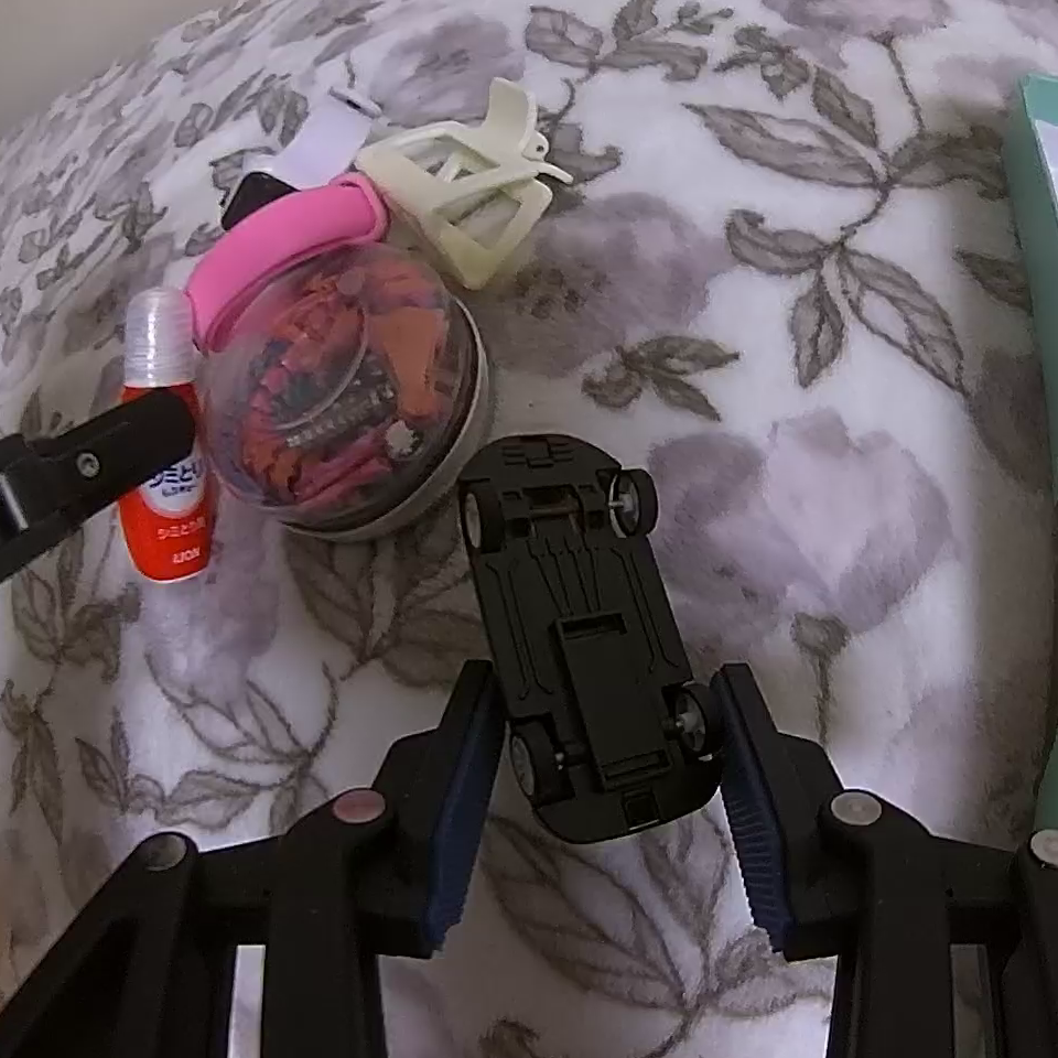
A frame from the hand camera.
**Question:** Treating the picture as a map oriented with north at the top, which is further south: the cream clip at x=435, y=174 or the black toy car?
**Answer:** the black toy car

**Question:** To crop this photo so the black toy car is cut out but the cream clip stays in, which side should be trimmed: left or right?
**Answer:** right

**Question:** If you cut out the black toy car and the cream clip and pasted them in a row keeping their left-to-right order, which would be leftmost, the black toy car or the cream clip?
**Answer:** the cream clip

